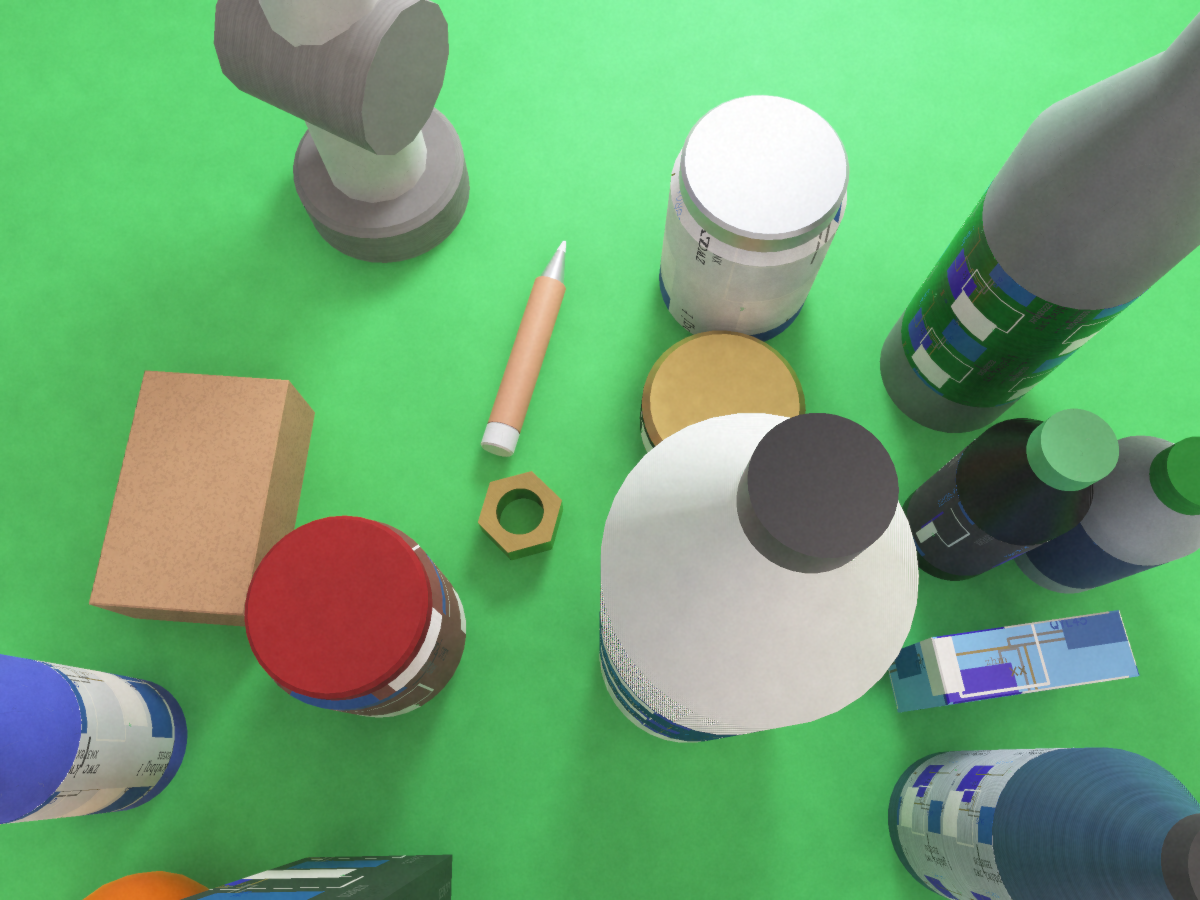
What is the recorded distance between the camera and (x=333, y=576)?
1.288ft

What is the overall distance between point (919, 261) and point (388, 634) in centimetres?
37.0

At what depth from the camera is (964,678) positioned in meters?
0.409

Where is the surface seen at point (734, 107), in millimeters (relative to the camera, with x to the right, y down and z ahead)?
(63, -161, 448)

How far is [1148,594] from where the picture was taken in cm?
49.4

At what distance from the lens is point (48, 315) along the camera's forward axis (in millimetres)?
542

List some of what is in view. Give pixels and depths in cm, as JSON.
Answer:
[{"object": "bottle", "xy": [1127, 519], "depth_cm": 40.7}]

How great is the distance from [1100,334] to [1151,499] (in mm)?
175

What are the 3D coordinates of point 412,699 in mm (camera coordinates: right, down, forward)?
(-86, 115, 438)

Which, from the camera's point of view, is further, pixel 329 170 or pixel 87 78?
pixel 87 78

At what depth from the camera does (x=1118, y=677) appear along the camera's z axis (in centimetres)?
40.9

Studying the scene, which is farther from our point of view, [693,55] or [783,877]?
[693,55]

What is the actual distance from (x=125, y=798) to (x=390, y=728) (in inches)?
4.74

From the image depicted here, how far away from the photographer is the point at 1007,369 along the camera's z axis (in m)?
0.438

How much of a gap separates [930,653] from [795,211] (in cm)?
20.6

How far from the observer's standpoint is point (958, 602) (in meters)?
0.492

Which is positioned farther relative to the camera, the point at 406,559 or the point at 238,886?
the point at 406,559

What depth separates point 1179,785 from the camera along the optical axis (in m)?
0.311
